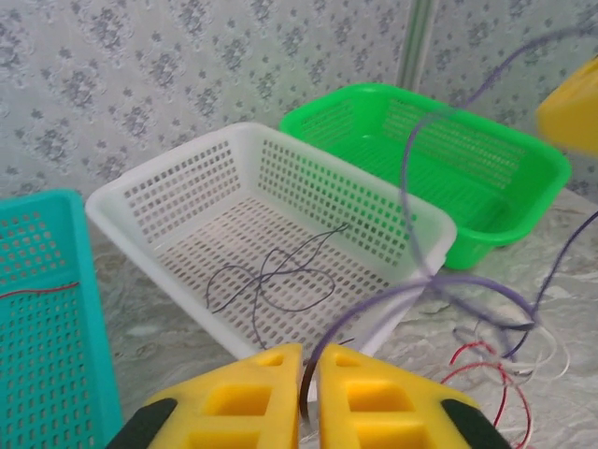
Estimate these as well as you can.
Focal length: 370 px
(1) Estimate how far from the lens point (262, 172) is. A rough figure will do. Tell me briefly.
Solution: Its depth is about 56 cm.
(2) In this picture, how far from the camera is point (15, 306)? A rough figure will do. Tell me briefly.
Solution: 42 cm from the camera.
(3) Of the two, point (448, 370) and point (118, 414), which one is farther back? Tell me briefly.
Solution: Point (448, 370) sits farther back.
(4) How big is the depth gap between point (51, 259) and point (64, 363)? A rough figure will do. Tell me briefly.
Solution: I'd say 7 cm.
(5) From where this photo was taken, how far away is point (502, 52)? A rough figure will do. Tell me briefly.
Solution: Looks like 68 cm.
